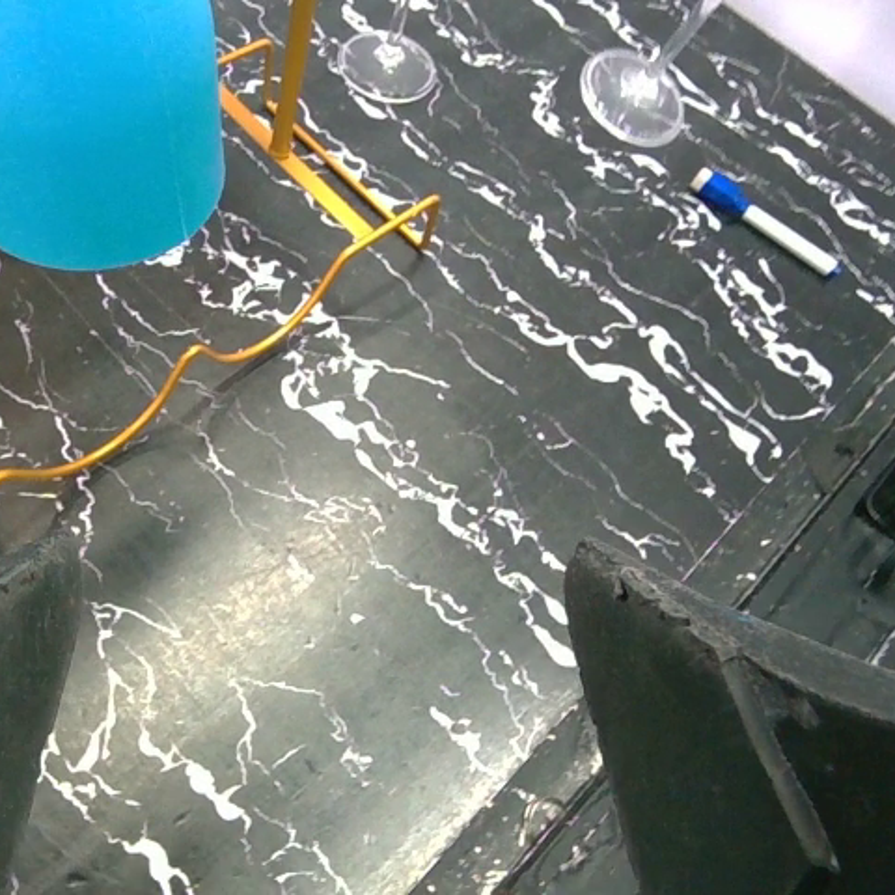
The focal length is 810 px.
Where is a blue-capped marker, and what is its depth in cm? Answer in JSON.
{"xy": [713, 185], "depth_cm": 53.4}
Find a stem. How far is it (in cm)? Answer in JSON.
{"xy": [681, 38], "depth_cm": 60.7}
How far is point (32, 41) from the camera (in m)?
0.18
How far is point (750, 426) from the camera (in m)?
0.46
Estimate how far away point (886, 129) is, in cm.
61.4
